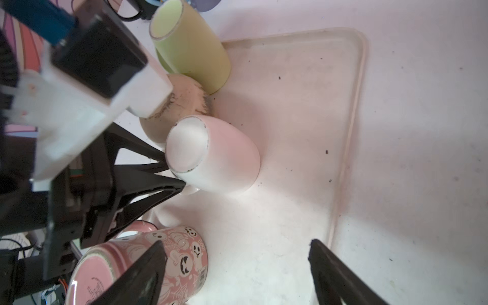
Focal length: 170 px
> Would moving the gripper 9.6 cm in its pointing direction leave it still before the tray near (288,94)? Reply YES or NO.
YES.
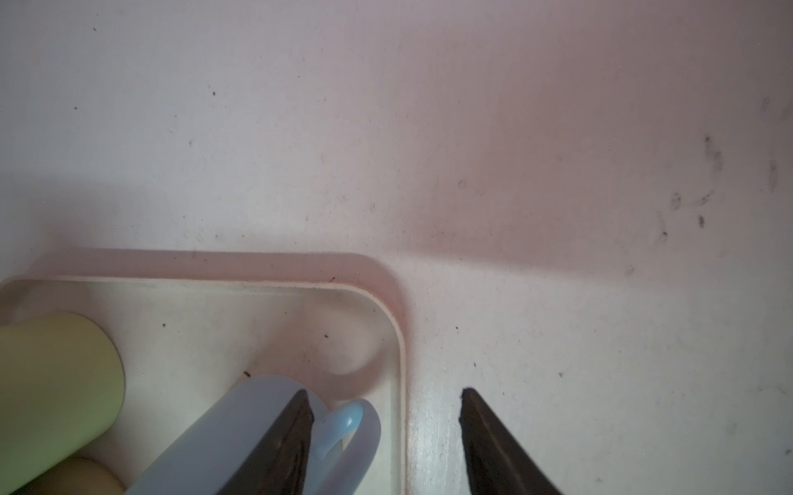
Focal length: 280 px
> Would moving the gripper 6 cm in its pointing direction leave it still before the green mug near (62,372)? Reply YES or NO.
NO.
